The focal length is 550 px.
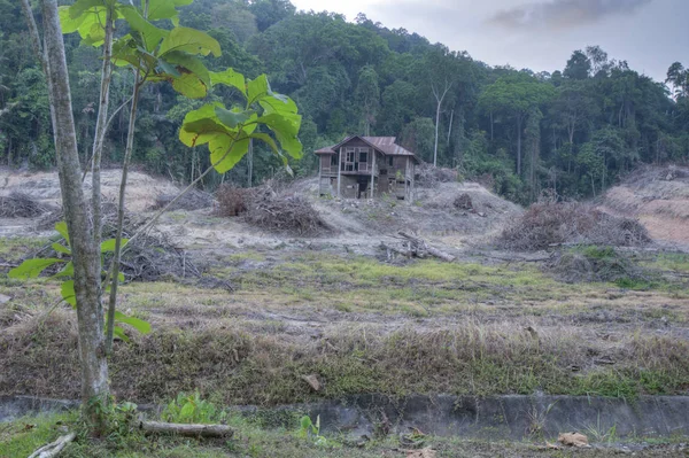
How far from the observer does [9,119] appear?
1314 inches

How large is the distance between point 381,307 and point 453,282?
3403mm

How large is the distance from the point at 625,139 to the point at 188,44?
188 feet

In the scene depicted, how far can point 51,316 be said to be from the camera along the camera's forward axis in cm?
662

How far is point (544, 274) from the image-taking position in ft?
46.6

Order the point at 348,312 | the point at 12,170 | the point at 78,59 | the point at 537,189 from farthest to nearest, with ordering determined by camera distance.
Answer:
the point at 537,189 → the point at 78,59 → the point at 12,170 → the point at 348,312

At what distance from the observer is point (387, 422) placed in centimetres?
587

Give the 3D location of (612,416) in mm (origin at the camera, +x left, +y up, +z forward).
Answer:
(-3047, -2127, 6246)

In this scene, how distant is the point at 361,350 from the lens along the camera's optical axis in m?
6.66

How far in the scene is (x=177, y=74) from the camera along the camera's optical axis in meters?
2.56

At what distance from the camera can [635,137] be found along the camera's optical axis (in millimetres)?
52125

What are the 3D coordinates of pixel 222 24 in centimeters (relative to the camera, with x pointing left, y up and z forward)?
(1363, 2279, 6128)

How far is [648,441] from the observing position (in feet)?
15.8

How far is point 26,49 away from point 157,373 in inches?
1448

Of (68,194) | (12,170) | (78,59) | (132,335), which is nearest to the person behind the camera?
(68,194)

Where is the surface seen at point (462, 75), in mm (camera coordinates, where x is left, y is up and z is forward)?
(-11476, 15003, 53594)

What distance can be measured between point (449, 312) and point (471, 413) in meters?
3.12

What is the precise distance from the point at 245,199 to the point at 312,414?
15.7 metres

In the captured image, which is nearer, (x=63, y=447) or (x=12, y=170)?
(x=63, y=447)

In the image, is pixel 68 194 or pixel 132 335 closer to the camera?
pixel 68 194

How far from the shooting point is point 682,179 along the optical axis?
36688mm

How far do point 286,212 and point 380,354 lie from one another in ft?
45.2

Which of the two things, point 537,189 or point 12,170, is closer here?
point 12,170
